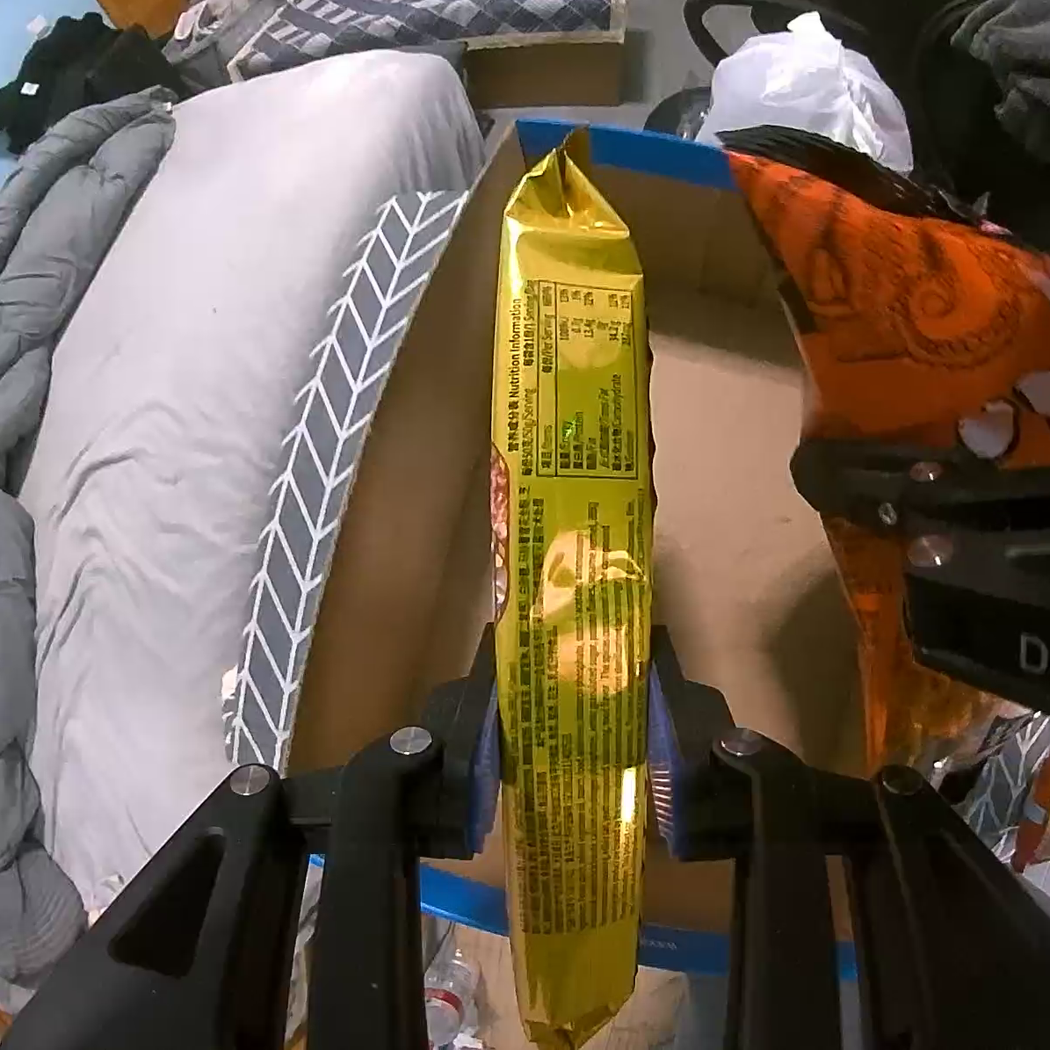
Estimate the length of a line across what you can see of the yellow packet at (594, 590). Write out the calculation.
True span ≈ 2.7 cm
Edge pixels: (496, 590), (650, 590)
Span in pixels = 650 - 496 = 154 px
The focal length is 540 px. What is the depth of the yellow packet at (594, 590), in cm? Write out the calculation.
Distance from the camera = focal length × true span / span in pixels = 540 × 2.7 / 154 = 9.5 cm
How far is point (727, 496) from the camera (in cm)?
26.1
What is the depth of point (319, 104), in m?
0.708
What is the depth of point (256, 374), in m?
0.587
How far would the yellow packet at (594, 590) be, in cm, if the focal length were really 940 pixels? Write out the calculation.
Distance from the camera = focal length × true span / span in pixels = 940 × 2.7 / 154 = 16.5 cm
